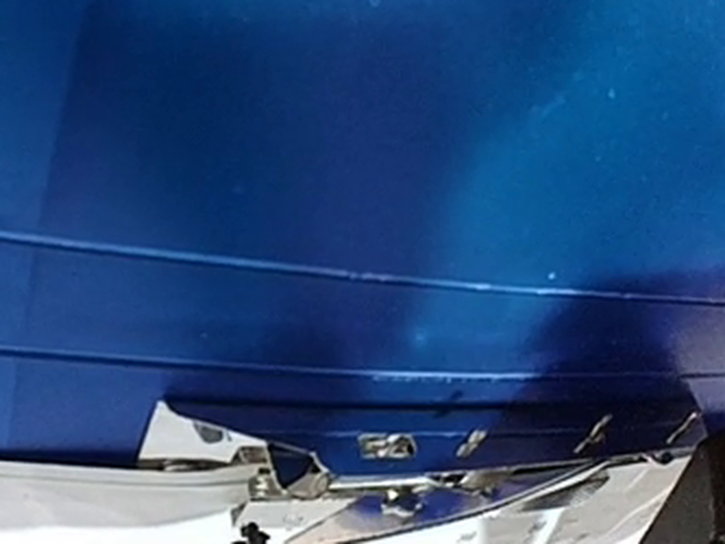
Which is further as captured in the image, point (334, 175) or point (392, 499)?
point (392, 499)

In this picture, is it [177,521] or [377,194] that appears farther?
[177,521]

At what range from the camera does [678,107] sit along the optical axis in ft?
0.234

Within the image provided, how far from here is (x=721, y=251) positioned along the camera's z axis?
95 millimetres

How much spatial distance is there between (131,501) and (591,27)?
8.6 cm

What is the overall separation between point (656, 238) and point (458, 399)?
35 mm

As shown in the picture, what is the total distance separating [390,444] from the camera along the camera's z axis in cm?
10.3

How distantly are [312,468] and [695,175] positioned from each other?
0.201 ft

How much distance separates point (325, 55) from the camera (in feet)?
0.185

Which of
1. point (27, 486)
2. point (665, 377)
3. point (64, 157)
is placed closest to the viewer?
point (64, 157)

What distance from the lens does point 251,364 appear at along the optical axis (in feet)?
0.280

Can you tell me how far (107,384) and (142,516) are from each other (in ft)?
0.106

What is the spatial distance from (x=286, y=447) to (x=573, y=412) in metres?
0.049

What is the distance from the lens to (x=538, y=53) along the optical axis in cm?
6.1

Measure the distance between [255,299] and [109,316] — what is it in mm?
15

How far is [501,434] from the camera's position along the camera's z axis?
113 mm

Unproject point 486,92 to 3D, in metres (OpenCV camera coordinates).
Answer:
(0.011, -0.015, 0.063)

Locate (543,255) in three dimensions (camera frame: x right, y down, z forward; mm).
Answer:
(21, -2, 84)

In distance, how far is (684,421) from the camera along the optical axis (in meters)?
0.130

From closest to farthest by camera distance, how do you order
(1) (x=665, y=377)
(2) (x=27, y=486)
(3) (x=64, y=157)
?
(3) (x=64, y=157), (2) (x=27, y=486), (1) (x=665, y=377)

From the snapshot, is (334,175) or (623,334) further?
(623,334)

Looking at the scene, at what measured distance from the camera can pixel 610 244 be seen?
0.086 m

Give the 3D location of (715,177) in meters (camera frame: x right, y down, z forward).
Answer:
(0.042, -0.010, 0.082)
